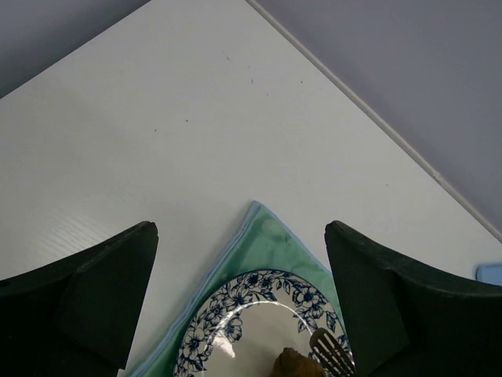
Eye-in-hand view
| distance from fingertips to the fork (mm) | 305 |
